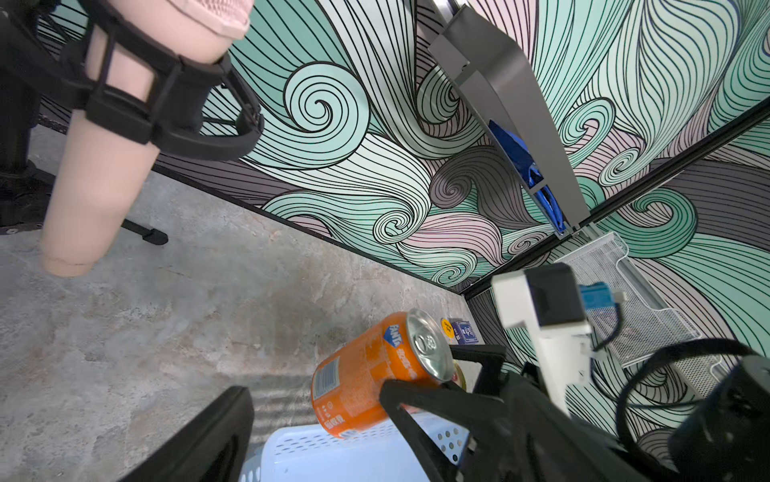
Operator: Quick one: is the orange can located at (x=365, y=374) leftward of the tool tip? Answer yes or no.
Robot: yes
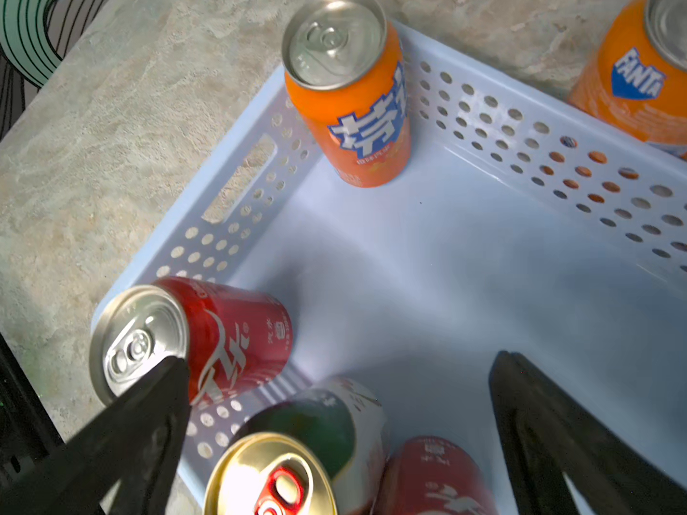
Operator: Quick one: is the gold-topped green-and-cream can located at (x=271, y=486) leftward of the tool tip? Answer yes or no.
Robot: yes
